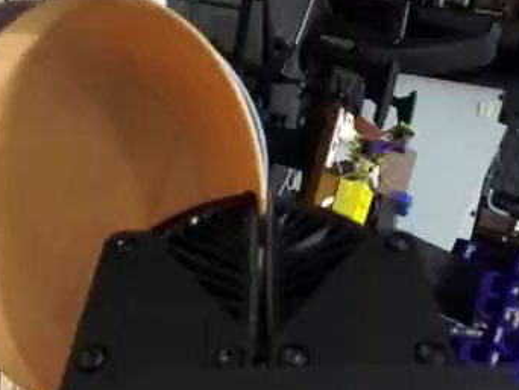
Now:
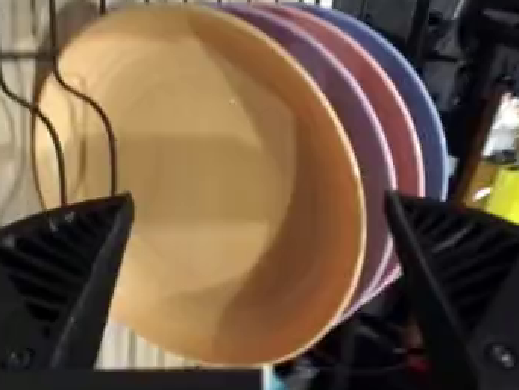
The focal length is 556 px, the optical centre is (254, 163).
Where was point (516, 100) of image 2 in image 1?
[350, 115]
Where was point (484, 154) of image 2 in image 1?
[326, 165]
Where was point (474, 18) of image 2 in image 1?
[312, 43]
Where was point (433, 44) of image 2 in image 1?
[279, 68]
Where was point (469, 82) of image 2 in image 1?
[311, 102]
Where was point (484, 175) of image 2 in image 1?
[327, 185]
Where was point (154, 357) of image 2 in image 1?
out of view
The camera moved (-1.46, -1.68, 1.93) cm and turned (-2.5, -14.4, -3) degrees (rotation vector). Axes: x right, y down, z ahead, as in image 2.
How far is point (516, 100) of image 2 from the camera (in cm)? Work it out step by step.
Match in image 1: (350, 115)
Lens distortion: small
With the camera's turn undone = (350, 115) rotated by (2.5, 14.4, 3) degrees = (508, 95)
Parallax in x = 508 - 516 = -8 px, too small to triangulate
Estimated depth: about 133.4 cm
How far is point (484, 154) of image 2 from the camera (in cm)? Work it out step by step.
Match in image 1: (326, 165)
Lens distortion: small
With the camera's turn undone = (326, 165) rotated by (2.5, 14.4, 3) degrees = (477, 148)
Parallax in x = 477 - 484 = -7 px, too small to triangulate
Estimated depth: about 133.3 cm
